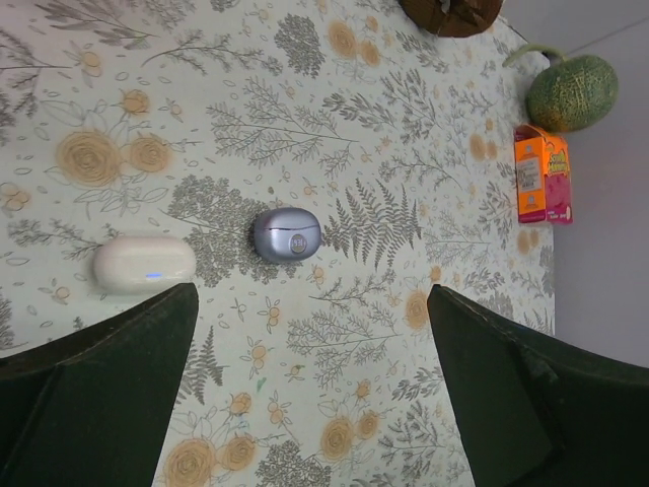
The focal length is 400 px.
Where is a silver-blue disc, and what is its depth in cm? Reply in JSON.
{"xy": [287, 234], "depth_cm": 33.6}
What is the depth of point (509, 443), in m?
0.090
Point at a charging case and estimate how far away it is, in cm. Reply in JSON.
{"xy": [144, 264], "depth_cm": 26.9}
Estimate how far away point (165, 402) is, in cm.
12.2
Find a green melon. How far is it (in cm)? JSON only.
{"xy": [573, 91], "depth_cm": 58.8}
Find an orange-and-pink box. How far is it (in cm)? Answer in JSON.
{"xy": [543, 174], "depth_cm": 60.6}
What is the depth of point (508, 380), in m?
0.091
